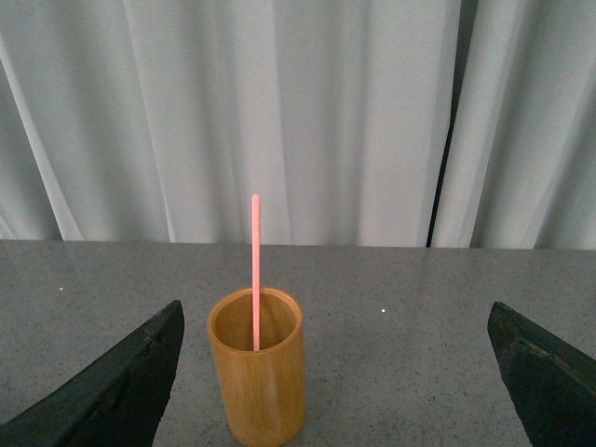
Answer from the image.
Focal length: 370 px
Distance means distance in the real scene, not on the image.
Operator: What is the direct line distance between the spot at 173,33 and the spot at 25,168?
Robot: approximately 37.8 centimetres
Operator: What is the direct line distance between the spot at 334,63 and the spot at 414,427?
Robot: approximately 45.5 centimetres
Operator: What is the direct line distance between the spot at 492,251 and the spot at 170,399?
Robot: approximately 53.5 centimetres
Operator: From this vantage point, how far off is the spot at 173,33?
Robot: approximately 48.7 centimetres
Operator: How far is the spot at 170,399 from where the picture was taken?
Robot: approximately 39.2 centimetres
